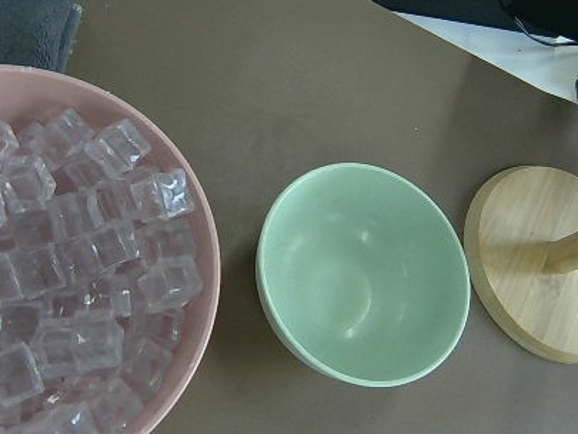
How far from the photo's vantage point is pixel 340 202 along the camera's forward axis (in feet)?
1.39

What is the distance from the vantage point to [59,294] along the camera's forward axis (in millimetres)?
335

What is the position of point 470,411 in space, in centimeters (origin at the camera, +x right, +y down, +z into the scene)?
(11.9, 12.8, 44.4)

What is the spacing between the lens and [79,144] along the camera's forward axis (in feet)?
1.11

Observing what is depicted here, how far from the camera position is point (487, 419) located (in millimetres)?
446

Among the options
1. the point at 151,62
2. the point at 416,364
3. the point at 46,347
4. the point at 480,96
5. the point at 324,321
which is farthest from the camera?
the point at 480,96

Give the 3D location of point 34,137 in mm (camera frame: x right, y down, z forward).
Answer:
(-133, -41, 339)

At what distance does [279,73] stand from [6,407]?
11.52 inches

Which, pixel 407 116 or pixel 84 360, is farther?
pixel 407 116

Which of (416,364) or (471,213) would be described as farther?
(471,213)

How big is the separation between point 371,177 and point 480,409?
17.2cm

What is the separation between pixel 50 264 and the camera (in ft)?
1.11

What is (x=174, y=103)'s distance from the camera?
449mm

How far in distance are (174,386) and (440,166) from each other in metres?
0.29

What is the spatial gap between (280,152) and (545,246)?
20.9 centimetres

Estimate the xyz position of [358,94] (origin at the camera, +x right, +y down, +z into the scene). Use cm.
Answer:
(5.3, -9.3, 50.2)

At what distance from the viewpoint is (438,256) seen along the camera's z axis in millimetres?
421

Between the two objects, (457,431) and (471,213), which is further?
(471,213)

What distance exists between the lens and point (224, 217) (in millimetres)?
433

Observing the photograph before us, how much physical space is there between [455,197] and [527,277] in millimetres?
76

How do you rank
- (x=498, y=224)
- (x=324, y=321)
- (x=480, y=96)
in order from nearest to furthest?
(x=324, y=321), (x=498, y=224), (x=480, y=96)

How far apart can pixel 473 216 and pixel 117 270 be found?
0.27m

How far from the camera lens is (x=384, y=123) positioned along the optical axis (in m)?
0.50
